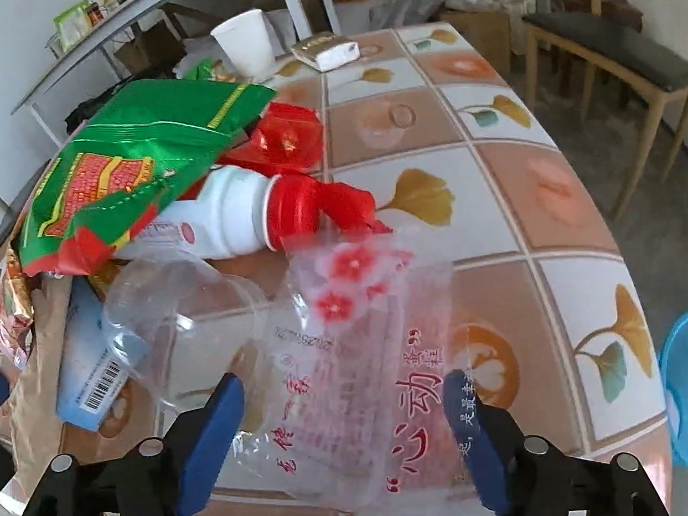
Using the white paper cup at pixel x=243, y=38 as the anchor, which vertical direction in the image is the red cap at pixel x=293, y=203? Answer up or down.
down

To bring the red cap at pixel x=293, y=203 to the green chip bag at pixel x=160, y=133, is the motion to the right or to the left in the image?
left

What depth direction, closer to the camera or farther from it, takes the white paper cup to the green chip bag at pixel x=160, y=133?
closer

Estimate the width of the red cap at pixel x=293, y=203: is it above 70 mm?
nope

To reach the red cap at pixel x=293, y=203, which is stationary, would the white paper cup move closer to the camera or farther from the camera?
closer

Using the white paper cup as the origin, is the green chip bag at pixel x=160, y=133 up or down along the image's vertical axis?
down

